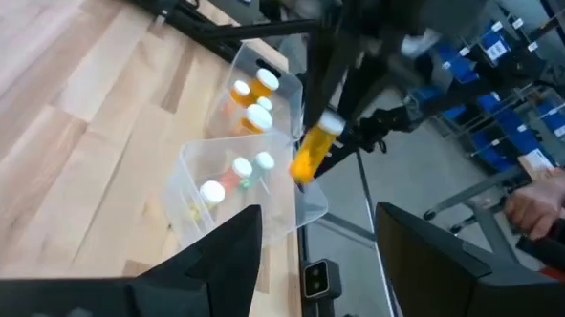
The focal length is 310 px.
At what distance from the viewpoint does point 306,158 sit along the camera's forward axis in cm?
26.8

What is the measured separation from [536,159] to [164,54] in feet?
10.14

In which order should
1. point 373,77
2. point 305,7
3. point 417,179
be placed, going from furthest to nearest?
1. point 417,179
2. point 373,77
3. point 305,7

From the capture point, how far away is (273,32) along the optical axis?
613 millimetres

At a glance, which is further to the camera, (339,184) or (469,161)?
(469,161)

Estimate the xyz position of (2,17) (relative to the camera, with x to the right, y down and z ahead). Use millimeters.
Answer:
(-332, -167, 374)

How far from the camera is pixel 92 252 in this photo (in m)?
0.30

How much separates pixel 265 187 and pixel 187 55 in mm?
282

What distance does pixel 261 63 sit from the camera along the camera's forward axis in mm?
614

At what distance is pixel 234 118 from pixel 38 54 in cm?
24.8

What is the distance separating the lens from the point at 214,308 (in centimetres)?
6.1

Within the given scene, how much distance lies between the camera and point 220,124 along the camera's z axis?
47.9cm

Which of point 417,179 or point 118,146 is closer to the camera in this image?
point 118,146

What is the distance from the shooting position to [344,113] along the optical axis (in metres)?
0.27

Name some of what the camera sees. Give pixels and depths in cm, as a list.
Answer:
- white-capped amber bottle (312,152): 26.5 cm

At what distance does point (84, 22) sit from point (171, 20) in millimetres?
161

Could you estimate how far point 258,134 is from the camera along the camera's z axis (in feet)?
1.55

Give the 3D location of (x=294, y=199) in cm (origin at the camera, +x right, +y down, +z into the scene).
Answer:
(2.2, 7.1, 53.6)
